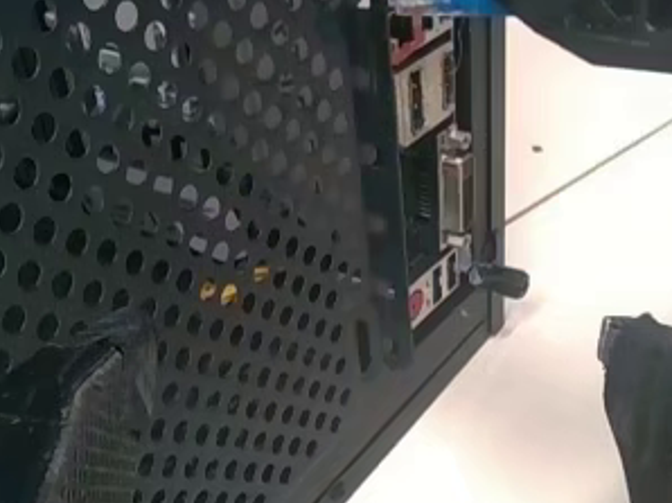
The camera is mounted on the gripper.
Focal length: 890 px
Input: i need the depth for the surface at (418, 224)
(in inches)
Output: 9.5
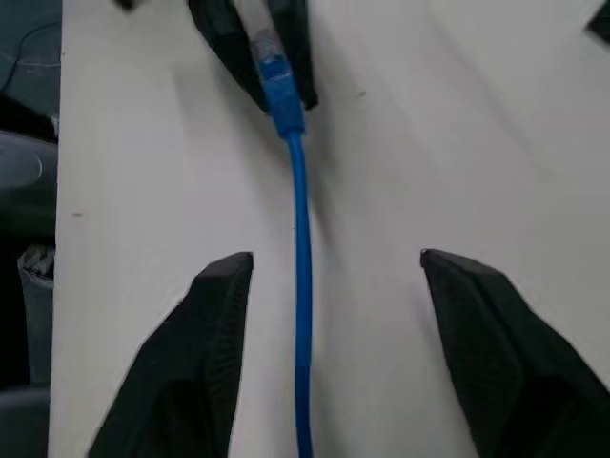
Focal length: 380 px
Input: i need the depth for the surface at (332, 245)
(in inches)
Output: 6.3
